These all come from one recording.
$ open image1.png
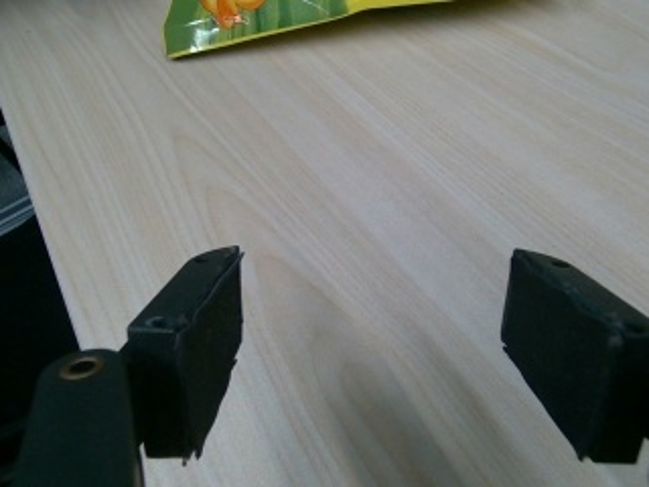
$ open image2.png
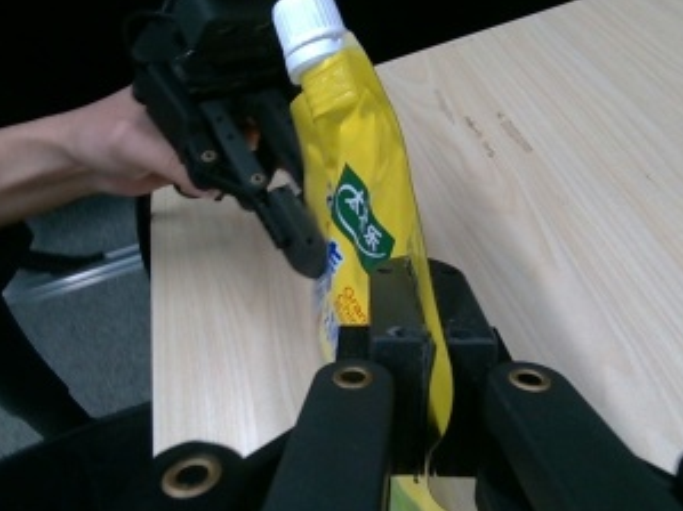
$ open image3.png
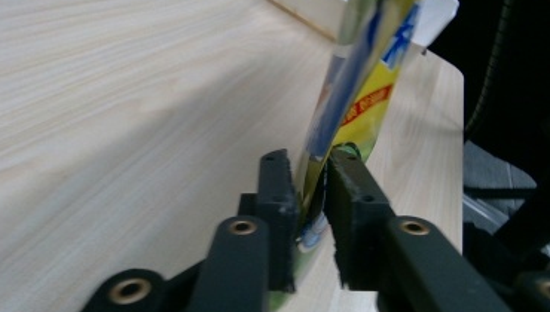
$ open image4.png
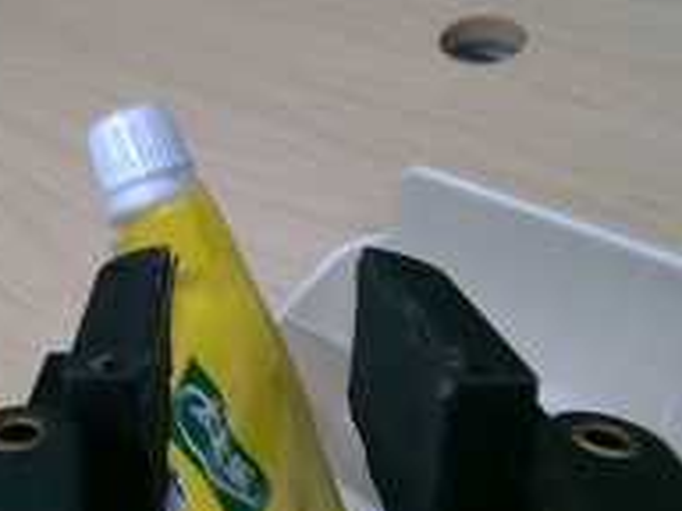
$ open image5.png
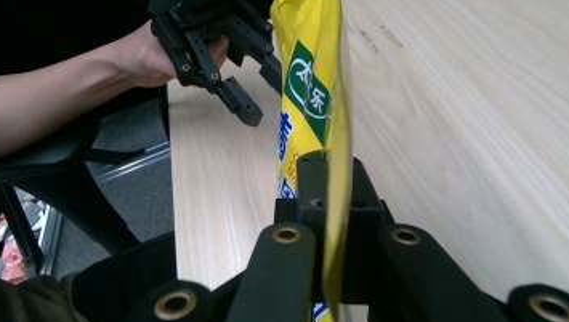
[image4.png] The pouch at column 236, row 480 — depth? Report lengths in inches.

4.5

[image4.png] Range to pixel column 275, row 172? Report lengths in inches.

16.8

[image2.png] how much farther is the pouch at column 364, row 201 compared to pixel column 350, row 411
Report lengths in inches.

2.4

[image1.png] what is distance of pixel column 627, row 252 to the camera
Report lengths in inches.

5.4

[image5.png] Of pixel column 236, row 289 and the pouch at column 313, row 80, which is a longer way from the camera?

pouch at column 313, row 80

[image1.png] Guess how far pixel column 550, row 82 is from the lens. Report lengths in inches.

7.2

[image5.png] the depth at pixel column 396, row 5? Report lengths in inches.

17.0

